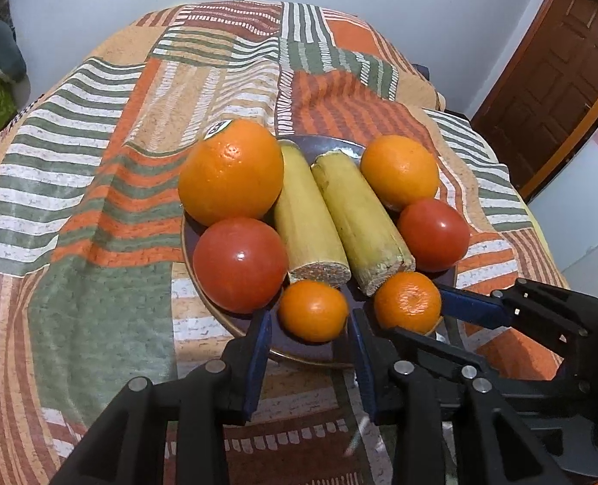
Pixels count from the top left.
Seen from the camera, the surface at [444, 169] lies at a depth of 250 mm.
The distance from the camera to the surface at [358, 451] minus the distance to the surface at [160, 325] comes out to -25 mm.
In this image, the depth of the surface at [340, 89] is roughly 306 mm.
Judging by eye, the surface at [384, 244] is 140 mm from the camera.
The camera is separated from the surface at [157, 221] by 167 mm.
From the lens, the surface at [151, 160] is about 199 mm away.
